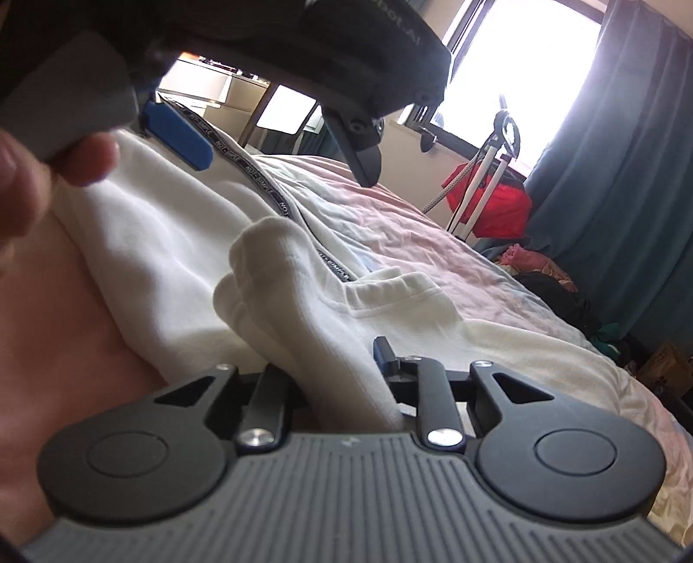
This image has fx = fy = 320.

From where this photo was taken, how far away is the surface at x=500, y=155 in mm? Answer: 1204 mm
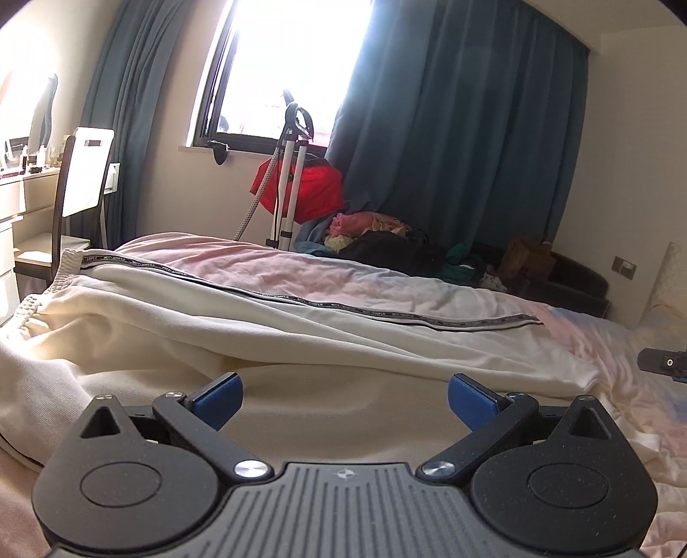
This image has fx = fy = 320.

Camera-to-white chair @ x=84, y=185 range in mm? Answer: 910 mm
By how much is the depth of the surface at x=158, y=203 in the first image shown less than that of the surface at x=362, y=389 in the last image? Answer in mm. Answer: 72 mm
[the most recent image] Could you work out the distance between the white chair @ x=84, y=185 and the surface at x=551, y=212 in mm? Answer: 2588 mm
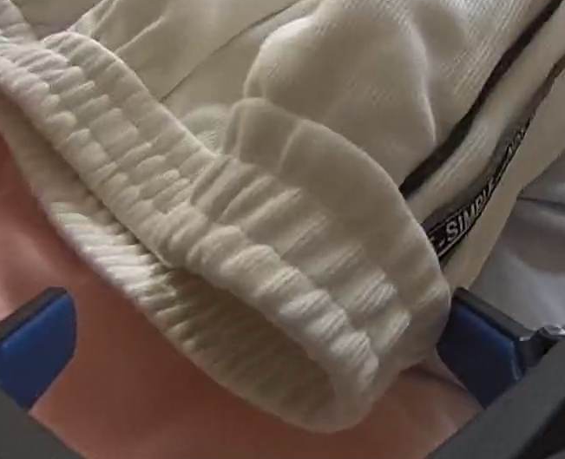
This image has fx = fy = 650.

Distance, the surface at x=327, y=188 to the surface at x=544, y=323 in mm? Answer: 130 mm
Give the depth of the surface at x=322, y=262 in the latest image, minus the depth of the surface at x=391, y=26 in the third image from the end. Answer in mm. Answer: 68 mm
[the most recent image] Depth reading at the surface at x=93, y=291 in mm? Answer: 211 mm
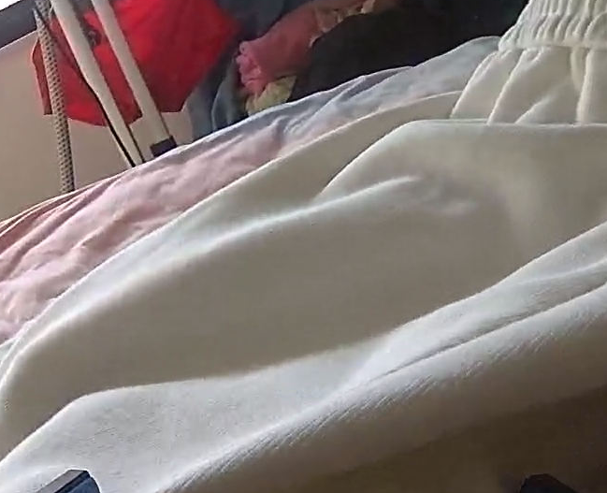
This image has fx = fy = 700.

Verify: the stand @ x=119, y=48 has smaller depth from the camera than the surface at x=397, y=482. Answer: No
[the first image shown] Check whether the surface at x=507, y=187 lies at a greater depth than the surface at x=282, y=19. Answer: Yes
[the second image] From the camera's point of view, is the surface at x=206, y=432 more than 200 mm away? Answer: No
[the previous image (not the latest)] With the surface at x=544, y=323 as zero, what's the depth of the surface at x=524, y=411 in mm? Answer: -151 mm
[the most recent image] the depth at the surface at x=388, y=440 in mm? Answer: 105 mm
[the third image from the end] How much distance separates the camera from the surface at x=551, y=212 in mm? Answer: 1760 mm
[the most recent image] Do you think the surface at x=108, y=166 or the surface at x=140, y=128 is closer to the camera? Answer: The surface at x=140, y=128
